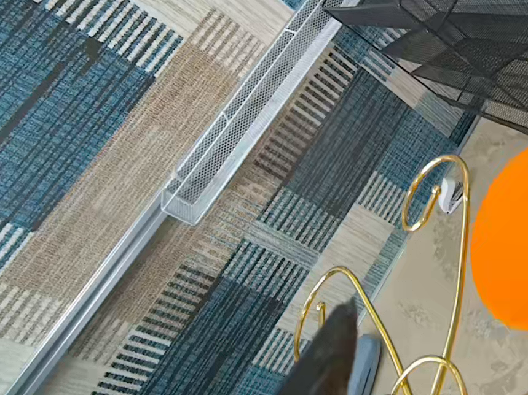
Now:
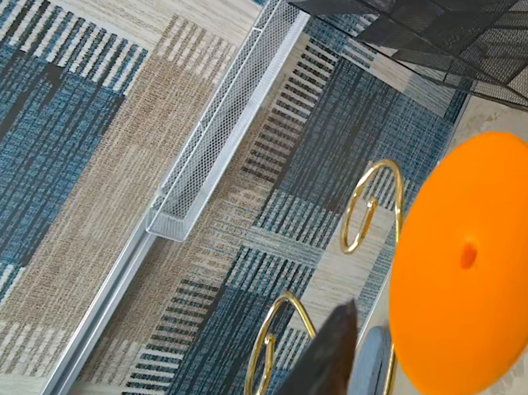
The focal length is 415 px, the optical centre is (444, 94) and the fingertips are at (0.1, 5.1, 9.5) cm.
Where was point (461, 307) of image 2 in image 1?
out of view
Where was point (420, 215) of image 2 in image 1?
[493, 198]
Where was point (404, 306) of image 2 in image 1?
[484, 262]
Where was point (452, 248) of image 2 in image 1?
out of view
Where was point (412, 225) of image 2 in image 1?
[484, 205]
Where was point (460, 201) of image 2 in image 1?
out of view
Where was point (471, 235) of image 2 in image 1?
out of view
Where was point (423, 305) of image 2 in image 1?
[501, 265]
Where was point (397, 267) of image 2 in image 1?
[475, 236]
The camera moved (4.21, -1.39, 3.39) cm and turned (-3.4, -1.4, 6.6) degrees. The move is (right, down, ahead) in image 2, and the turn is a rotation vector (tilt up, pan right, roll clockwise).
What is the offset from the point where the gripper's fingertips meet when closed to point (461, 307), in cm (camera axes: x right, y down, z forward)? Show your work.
Match in image 1: out of view, so can't triangulate
Estimated depth ≈ 12.2 cm
Right of the camera ≈ 0.5 cm
Down from the camera ≈ 5.8 cm
From the fingertips = (right, down, depth) - fingertips = (0.5, 5.8, 12.2) - (0.1, 5.1, 9.5) = (0.4, 0.7, 2.7) cm
Would closing now pinch that exact spot? no
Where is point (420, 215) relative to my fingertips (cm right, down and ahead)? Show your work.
Match in image 1: (493, 198)
Lens distortion: small
Corrected for the turn = (493, 198) rotated by (3.4, 1.4, -6.6) degrees = (513, 166)
Shift in x = 513 - 420 = 93 px
Pixels from centre = 513 - 444 = 69 px
Depth = (focal length · move right - pixels from centre · move ahead) / shift = (415 · 4.21 - 69 · 3.39) / 93 = (1747.15 - 233.91) / 93 = 1513.24 / 93 = 16.3 cm
Right of the camera ≈ -0.9 cm
Down from the camera ≈ 4.4 cm
From the fingertips = (right, down, depth) - fingertips = (-0.9, 4.4, 16.3) - (0.1, 5.1, 9.5) = (-1.0, -0.7, 6.8) cm
Would closing now pinch that exact spot? no
